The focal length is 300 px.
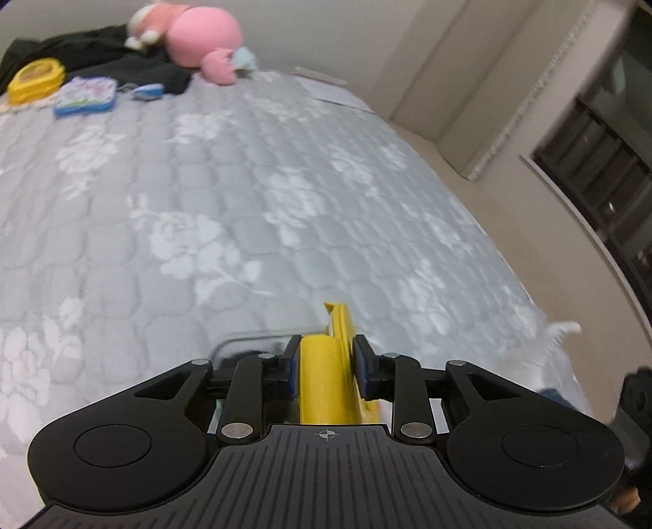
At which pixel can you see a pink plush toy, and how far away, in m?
(200, 36), 0.646 m

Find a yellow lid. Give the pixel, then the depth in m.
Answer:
(326, 378), 0.127 m

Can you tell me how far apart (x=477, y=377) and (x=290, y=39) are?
1.378 m

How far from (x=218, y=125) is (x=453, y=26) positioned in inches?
53.79

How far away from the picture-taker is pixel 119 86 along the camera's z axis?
0.486m

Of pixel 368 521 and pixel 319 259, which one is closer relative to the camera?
pixel 368 521

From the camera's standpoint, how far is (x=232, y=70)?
29.18 inches

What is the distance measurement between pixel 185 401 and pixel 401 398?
0.190ft

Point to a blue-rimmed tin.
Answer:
(86, 95)

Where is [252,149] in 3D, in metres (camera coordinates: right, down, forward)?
(-0.152, -0.248, 0.584)

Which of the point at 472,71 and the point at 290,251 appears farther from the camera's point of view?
the point at 472,71

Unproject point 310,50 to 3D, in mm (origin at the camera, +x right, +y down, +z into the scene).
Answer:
(-69, -952, 1078)

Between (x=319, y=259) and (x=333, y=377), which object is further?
(x=319, y=259)

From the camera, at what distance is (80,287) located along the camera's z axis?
0.262m

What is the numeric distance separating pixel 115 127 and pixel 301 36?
37.83 inches

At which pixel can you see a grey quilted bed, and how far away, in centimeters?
(244,202), 47.2 centimeters

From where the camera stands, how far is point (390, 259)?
1.780ft

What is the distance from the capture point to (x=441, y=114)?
1.578 m

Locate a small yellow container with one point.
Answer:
[34,79]

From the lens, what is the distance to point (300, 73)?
1.098 meters

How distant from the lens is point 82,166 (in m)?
0.357

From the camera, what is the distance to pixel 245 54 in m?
0.788
